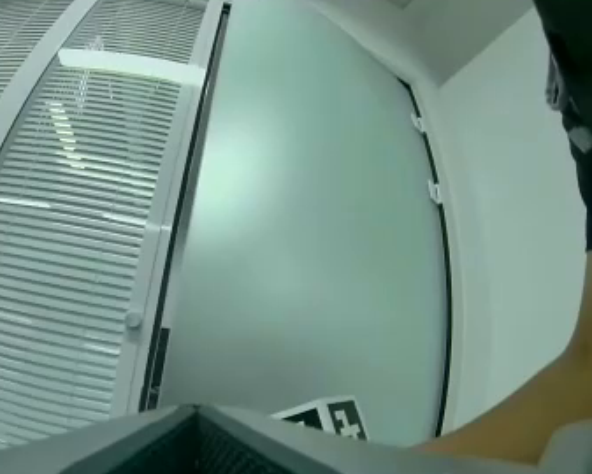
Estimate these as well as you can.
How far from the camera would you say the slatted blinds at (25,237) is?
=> Around 0.324 meters.
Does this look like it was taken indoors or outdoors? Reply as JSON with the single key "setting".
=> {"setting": "indoors"}
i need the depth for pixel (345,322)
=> Looks like 0.605 meters.
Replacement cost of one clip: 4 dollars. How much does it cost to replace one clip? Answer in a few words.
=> 4 dollars
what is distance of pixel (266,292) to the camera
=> Around 0.531 meters.
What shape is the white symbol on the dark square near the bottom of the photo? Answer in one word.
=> Cross
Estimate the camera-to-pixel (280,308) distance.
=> Close to 0.536 meters.
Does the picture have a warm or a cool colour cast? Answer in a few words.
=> Cool, slightly green
